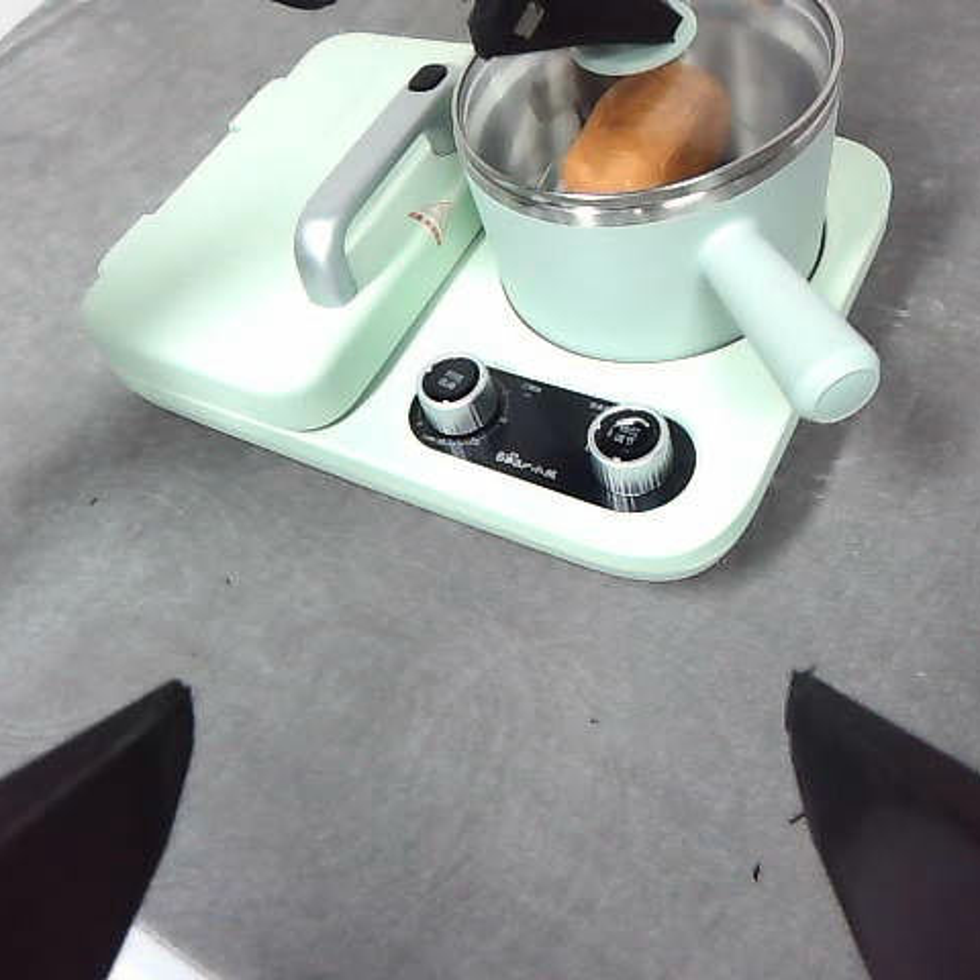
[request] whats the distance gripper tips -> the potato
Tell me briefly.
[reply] Distance from the claw tips to the potato is estimated at 0.308 metres.
